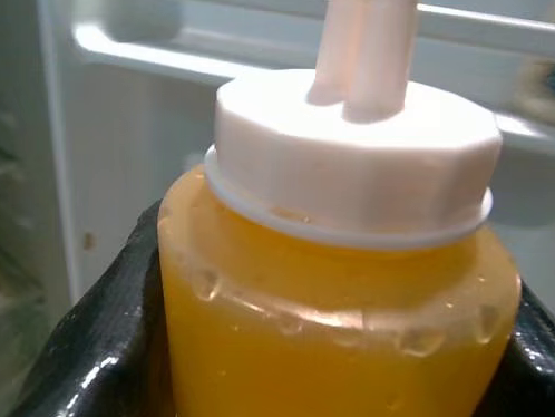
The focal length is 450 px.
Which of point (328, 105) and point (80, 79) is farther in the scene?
point (80, 79)

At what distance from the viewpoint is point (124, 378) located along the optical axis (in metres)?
0.053

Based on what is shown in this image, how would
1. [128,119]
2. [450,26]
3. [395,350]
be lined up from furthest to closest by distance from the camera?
[128,119]
[450,26]
[395,350]

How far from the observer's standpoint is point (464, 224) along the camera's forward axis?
0.204ft

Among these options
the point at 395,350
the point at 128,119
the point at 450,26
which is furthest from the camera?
the point at 128,119

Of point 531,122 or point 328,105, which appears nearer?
point 328,105

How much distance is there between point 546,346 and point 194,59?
0.242 metres

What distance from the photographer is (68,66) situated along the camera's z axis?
266 millimetres

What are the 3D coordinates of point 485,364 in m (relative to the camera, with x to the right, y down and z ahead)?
(0.027, 0.020, 0.059)

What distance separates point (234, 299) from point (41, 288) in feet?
1.956

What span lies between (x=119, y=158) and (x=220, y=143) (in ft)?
0.953

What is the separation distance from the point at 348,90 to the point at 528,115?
19.6 cm

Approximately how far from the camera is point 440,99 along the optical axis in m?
0.066

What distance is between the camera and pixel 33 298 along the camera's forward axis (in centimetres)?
55.6

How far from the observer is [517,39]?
0.654ft

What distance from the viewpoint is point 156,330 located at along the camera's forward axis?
0.060 m

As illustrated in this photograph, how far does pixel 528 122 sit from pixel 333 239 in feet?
0.666

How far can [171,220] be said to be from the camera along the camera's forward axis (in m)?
0.064

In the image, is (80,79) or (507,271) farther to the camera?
(80,79)

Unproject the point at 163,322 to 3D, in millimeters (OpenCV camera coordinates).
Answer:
(-16, 16, 62)

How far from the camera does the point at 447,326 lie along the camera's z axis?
0.181 ft

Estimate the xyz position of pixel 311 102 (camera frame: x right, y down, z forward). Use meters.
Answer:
(0.005, -0.014, 0.061)
